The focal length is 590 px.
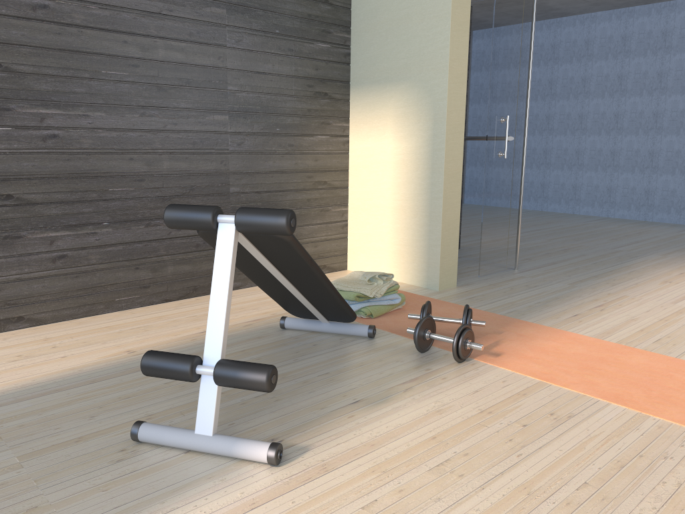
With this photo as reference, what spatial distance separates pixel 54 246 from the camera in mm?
3078

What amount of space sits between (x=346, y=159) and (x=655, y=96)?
211 inches

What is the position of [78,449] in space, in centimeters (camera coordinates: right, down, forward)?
(-83, 60, 185)

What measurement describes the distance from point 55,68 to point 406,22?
215cm

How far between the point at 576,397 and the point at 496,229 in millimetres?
2213

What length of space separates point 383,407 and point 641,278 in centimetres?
309

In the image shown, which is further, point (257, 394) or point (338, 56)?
point (338, 56)

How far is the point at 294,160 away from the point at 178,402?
2.24 metres

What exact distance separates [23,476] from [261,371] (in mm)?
737

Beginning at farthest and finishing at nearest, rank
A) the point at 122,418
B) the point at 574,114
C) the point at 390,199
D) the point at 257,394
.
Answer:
the point at 574,114 → the point at 390,199 → the point at 257,394 → the point at 122,418

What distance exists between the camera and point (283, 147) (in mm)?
3992

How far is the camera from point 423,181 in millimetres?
3926

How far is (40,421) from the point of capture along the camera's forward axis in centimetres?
204

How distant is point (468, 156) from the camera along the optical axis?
16.0ft

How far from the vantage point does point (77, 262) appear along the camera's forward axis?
317cm

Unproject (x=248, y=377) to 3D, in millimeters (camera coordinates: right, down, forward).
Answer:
(-277, 356, 1747)

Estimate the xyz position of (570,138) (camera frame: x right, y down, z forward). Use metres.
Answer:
(3.28, -1.70, 8.55)

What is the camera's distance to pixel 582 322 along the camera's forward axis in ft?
10.8

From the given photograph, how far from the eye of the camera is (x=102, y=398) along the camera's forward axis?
222cm

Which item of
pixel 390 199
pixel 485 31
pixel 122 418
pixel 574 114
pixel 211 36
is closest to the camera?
pixel 122 418

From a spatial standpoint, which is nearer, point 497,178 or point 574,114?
point 497,178

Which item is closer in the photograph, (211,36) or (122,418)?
(122,418)

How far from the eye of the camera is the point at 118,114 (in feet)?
10.5
